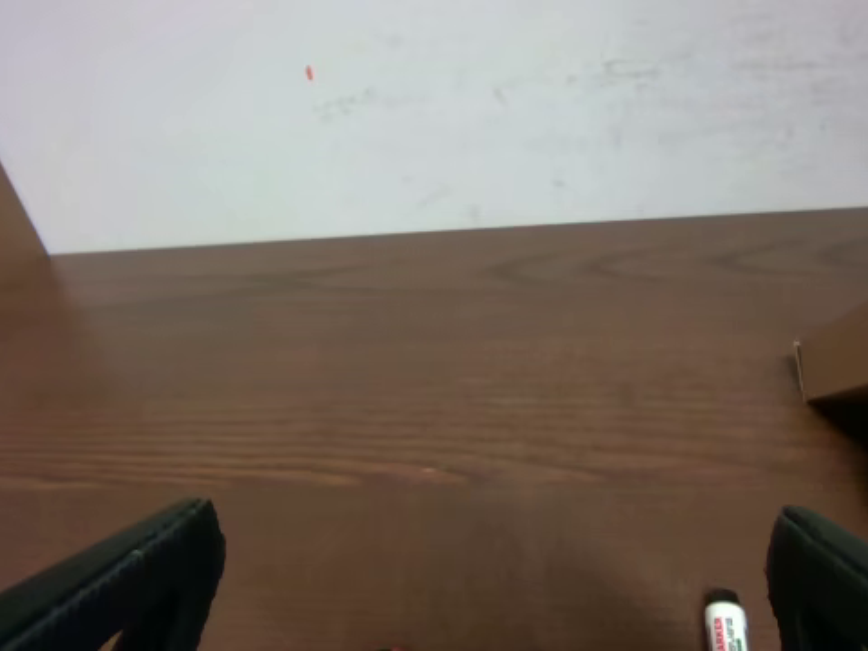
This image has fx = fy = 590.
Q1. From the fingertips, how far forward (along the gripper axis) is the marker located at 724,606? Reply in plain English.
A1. In the pointing direction, the distance still to close between the jaws and the marker located at 724,606 is 0.094m.

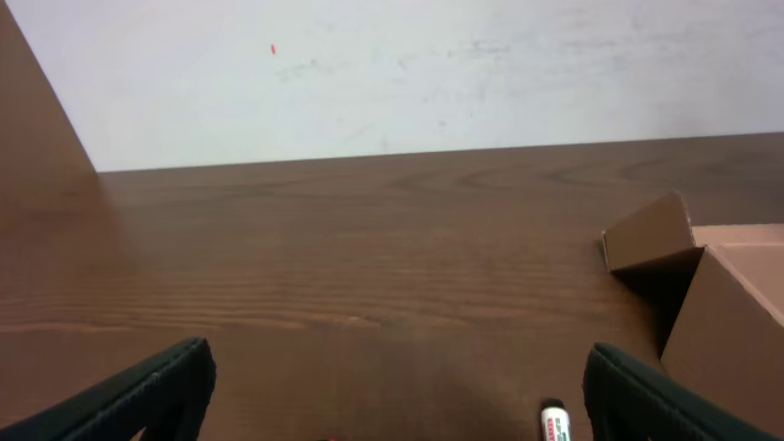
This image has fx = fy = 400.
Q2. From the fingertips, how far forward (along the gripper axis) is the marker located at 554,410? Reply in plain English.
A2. In the pointing direction, the distance still to close between the jaws and the marker located at 554,410 is 0.094m.

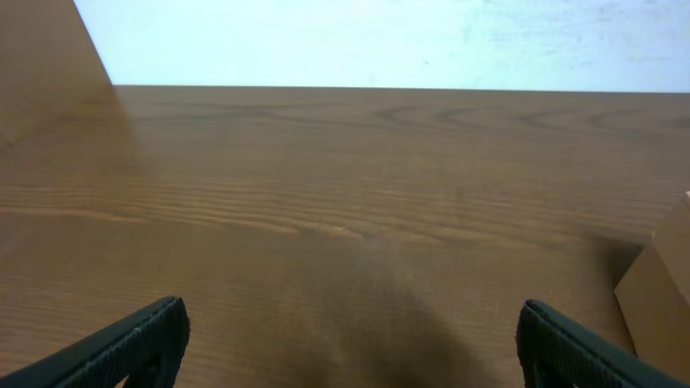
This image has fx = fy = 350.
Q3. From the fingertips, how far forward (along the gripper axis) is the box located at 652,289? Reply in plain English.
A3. In the pointing direction, the distance still to close between the jaws and the box located at 652,289 is 0.105m.

